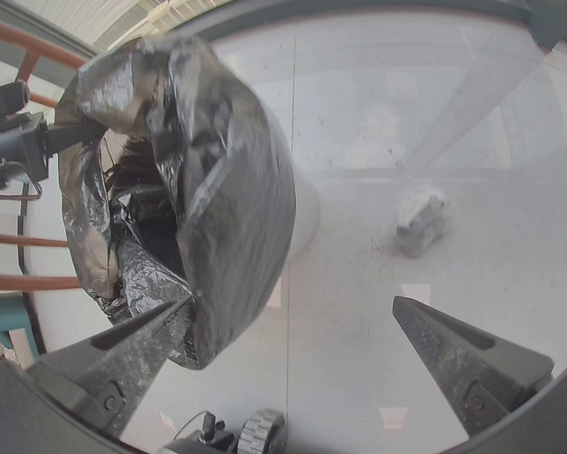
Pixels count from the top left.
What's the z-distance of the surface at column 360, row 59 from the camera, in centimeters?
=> The camera is 32.6 centimeters from the surface at column 360, row 59.
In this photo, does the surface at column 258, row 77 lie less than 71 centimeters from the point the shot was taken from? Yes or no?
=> yes
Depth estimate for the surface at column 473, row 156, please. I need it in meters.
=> 0.268 meters, roughly.
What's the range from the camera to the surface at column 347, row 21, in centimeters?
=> The depth is 32.7 centimeters.
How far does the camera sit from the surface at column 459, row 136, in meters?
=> Somewhere near 0.274 meters.
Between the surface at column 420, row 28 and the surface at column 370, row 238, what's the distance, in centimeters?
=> Somewhere around 48.0 centimeters.
